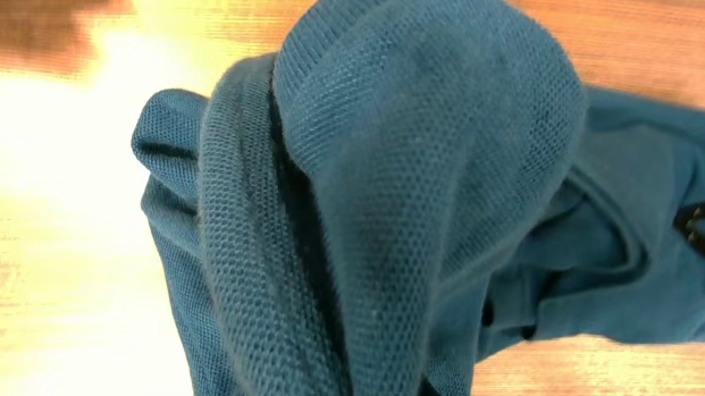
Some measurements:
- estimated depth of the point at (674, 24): 9.8 in
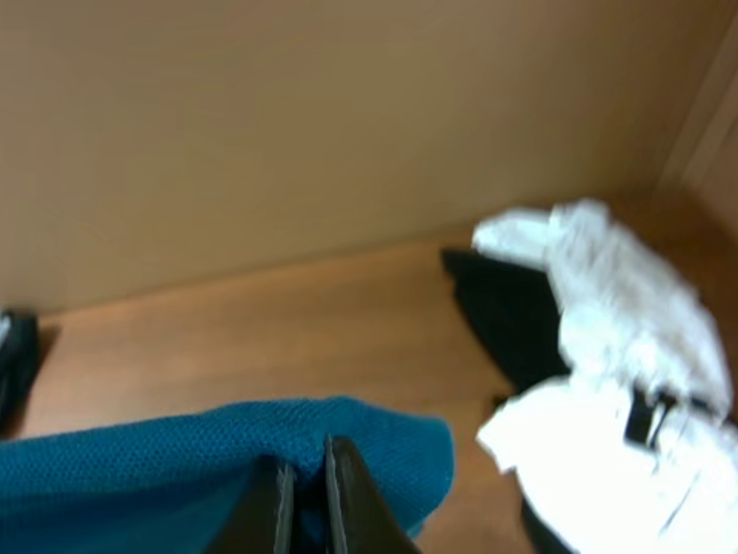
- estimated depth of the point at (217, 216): 28.0 in
